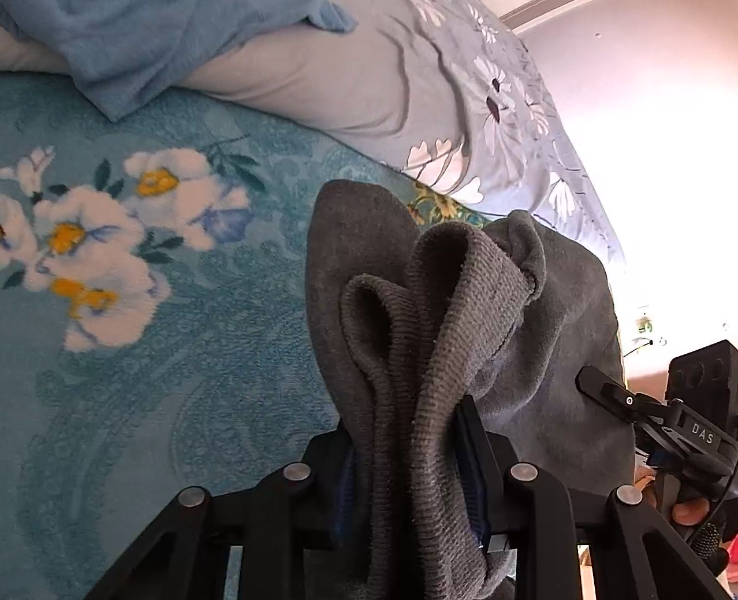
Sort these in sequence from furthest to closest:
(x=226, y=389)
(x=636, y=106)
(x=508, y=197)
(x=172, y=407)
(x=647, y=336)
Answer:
(x=647, y=336), (x=636, y=106), (x=508, y=197), (x=226, y=389), (x=172, y=407)

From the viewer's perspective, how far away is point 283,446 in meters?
0.214

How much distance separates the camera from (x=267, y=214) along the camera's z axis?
247 millimetres

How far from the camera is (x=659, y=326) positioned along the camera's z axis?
1317 millimetres

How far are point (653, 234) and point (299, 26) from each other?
5.445ft

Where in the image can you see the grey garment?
(444,321)

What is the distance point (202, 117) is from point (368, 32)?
0.724 feet

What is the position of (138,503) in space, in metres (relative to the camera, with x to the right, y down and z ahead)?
(-0.134, 0.112, 0.145)

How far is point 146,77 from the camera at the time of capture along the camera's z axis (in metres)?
0.172

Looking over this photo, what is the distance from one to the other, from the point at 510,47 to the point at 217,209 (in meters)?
1.078

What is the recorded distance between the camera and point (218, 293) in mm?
213

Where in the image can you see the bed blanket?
[81,367]

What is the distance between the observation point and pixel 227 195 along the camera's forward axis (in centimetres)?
23.0

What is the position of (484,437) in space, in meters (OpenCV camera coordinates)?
(0.031, 0.037, 0.087)

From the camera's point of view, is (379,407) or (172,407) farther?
(172,407)

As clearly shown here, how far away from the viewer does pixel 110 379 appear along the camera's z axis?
0.157 metres

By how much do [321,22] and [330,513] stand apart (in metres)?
0.353

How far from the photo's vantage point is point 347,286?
0.396ft
